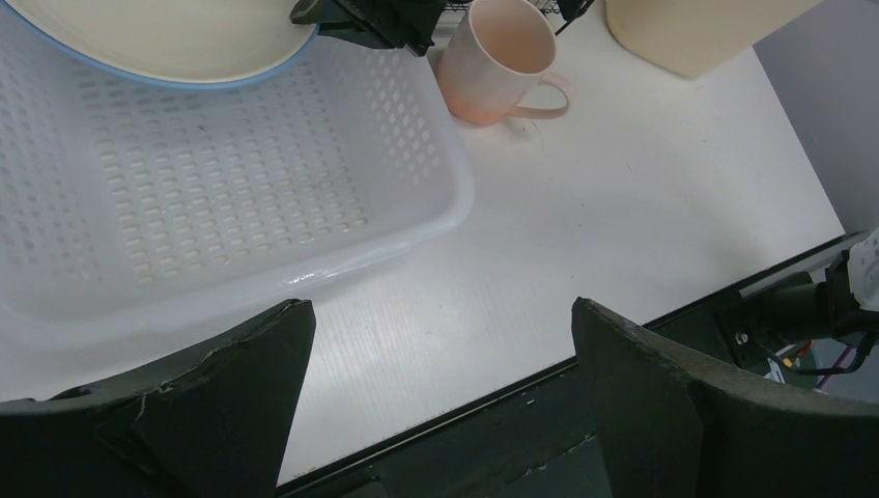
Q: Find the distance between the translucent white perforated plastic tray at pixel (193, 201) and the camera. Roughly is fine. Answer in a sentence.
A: In this image, the depth of the translucent white perforated plastic tray at pixel (193, 201) is roughly 340mm.
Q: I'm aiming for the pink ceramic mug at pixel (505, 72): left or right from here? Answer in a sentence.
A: In the photo, the pink ceramic mug at pixel (505, 72) is found to the right of the gripper.
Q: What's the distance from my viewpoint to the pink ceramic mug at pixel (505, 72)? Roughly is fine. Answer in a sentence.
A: The range from the camera to the pink ceramic mug at pixel (505, 72) is 369mm.
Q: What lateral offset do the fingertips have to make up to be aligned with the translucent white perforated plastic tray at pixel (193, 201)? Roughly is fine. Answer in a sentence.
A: The left/right displacement of the translucent white perforated plastic tray at pixel (193, 201) relative to the tool tip is 182mm to the left.
